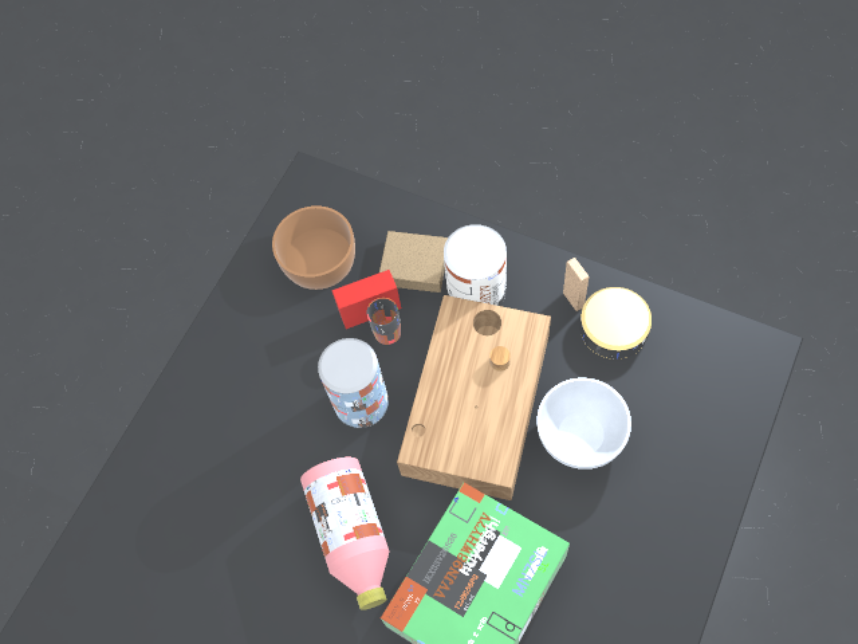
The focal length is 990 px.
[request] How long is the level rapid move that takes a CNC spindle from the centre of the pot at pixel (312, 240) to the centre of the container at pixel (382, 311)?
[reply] 0.14 m.
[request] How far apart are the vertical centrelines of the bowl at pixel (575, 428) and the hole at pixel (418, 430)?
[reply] 0.19 m.
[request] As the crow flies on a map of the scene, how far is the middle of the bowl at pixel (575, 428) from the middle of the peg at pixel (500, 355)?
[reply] 0.12 m.
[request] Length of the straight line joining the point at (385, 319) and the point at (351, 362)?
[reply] 0.16 m.
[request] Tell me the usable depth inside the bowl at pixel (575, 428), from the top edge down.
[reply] 0.04 m.
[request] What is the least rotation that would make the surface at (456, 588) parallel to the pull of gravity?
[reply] 90 degrees.
